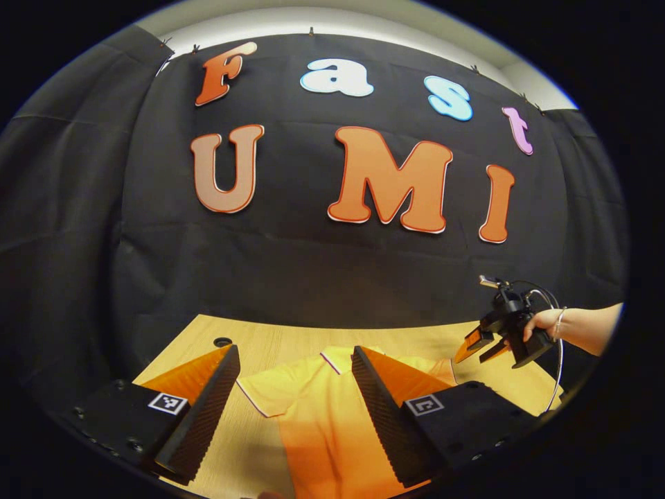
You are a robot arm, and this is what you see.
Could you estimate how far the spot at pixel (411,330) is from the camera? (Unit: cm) 74.6 cm
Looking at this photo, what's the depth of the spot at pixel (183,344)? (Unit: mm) 469 mm
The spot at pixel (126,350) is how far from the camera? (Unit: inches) 19.9 in
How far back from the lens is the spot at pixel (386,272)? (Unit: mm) 697 mm
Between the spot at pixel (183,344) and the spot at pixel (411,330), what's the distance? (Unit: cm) 76.9 cm
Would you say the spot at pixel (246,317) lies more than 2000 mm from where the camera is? no
